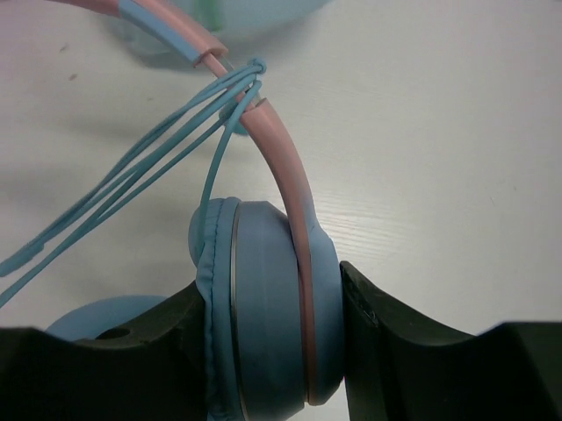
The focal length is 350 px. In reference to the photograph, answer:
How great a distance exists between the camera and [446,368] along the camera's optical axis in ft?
0.16

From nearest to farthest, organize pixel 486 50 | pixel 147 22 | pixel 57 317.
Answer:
pixel 147 22 → pixel 57 317 → pixel 486 50

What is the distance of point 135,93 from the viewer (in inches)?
12.53

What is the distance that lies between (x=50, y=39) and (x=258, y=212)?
32.0 cm

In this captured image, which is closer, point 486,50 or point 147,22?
point 147,22

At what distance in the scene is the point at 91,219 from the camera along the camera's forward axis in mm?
310

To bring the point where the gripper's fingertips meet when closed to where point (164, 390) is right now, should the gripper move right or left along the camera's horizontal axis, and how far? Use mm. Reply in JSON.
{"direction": "left", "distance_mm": 21}

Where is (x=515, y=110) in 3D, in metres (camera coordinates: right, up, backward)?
(0.250, 0.111, -0.370)

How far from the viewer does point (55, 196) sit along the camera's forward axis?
308mm

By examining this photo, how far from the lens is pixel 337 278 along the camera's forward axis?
0.11 metres

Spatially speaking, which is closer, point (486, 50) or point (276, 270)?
point (276, 270)

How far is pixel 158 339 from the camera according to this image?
64mm

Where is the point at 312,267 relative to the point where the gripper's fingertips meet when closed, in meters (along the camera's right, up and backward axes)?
(0.010, 0.006, 0.041)

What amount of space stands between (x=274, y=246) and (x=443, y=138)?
0.31 m

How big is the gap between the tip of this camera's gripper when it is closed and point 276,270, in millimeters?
43

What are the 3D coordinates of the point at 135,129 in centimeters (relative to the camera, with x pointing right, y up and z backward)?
(-13.9, 7.7, -31.8)

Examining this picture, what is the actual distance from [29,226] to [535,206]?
50.5cm

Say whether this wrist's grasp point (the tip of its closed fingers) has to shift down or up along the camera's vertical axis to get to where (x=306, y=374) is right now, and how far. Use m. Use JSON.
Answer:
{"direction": "down", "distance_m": 0.026}

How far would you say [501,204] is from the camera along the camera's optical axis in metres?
0.37

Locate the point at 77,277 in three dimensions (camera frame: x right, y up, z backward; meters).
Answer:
(-0.188, -0.059, -0.309)

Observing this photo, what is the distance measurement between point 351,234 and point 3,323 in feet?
1.07

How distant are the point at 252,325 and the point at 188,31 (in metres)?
0.08

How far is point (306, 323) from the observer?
105 millimetres

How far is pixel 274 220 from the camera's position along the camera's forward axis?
116mm

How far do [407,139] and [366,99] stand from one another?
2.33 inches

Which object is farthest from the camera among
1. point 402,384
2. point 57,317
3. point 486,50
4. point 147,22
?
point 486,50

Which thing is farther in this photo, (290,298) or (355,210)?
(355,210)
